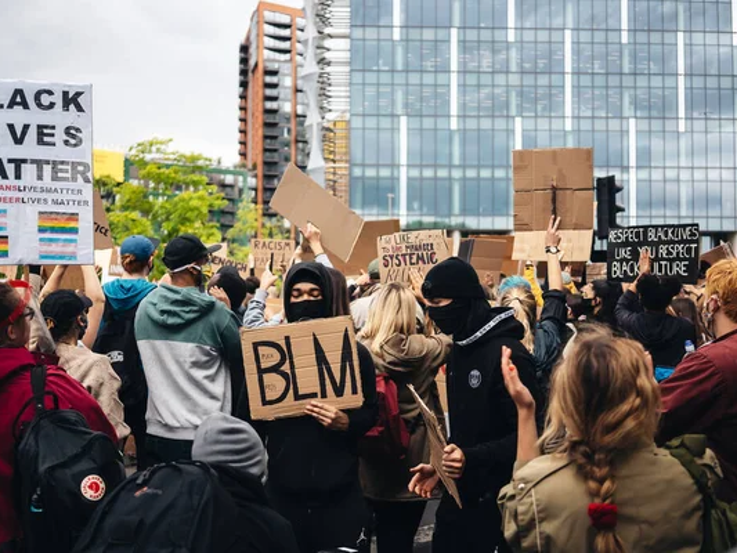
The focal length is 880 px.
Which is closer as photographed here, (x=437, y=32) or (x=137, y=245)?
(x=137, y=245)

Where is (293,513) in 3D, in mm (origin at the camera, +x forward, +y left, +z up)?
(3943, 336, -1067)

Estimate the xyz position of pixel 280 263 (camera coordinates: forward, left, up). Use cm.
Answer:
(1398, 141, 21)

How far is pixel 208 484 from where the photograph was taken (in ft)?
8.37

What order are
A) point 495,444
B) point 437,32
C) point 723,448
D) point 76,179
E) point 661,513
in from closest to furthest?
point 661,513 < point 723,448 < point 495,444 < point 76,179 < point 437,32

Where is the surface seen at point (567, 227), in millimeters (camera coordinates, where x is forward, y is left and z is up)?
(9714, -2212, 545)

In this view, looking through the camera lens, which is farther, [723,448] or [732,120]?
[732,120]

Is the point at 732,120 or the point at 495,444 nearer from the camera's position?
the point at 495,444

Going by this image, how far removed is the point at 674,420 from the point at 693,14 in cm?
7007

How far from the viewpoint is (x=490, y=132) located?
65138mm

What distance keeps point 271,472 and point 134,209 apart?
4888 cm

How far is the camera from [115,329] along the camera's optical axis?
5990 mm

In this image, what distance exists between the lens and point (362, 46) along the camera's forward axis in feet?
212

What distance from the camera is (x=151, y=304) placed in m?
4.76

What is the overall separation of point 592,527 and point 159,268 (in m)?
51.8

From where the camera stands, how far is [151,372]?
470 centimetres

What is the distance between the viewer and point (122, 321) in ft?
19.5

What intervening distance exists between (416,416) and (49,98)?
3.03 meters

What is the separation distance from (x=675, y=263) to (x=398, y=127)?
56495mm

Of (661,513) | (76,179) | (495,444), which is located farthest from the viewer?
(76,179)

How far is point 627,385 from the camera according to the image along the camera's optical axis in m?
2.54

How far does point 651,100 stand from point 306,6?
29060 mm

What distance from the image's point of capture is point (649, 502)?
8.20ft
